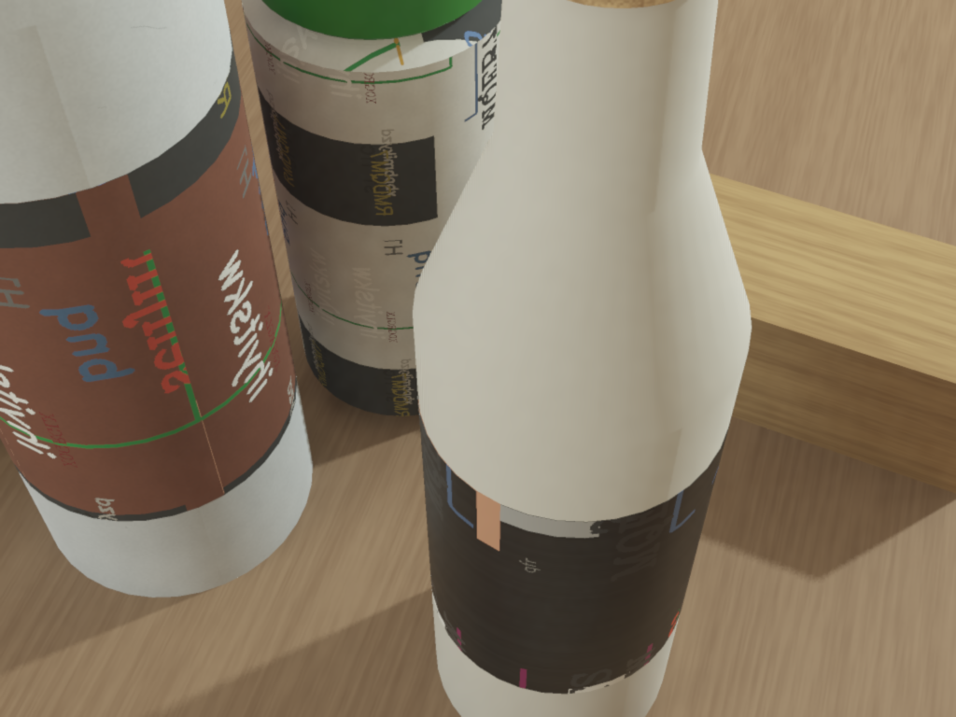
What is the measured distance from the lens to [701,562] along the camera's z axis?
35.4cm

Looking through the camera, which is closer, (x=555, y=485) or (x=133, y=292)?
(x=555, y=485)

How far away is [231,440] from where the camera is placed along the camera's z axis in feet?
1.014

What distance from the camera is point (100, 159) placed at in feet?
0.751

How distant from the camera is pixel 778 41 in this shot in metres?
0.490

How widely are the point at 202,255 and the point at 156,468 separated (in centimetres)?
6.3

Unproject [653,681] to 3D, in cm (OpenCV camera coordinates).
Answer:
(4.2, 7.8, 31.0)

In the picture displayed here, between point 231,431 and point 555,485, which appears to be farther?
point 231,431

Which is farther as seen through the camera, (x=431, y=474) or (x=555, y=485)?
(x=431, y=474)

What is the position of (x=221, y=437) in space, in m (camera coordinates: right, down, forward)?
(-0.061, 0.019, 0.305)

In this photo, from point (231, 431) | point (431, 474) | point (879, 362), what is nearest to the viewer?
point (431, 474)

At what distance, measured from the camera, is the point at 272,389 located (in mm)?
316

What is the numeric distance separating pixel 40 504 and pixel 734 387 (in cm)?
19.2

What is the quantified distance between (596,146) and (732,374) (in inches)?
2.29

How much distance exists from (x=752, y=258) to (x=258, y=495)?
0.493ft

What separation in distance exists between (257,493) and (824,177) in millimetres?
231

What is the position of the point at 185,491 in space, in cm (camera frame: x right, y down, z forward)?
(-7.1, 3.2, 31.2)

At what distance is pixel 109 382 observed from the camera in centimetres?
27.3

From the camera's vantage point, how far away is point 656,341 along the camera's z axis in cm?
20.3

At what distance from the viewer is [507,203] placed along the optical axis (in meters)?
0.195

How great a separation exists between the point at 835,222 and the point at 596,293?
0.196 meters

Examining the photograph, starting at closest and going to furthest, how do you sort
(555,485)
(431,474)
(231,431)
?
(555,485) → (431,474) → (231,431)

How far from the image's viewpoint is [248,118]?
1.527 feet
